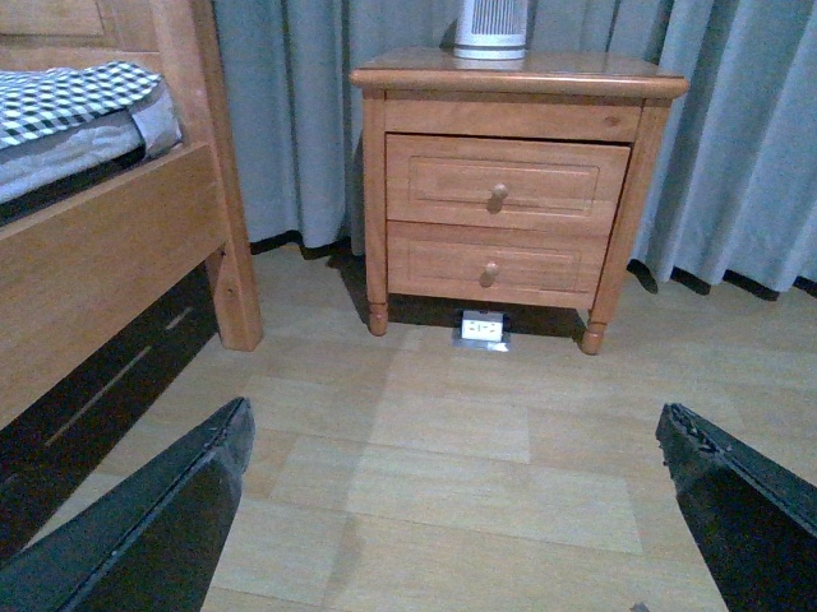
### What's the physical length of the drawer at pixel <559, 188>? (in cm)
36.4 cm

### Is the drawer at pixel <559, 188> small enough across to fit a 6 cm opening? Answer yes or no.
No

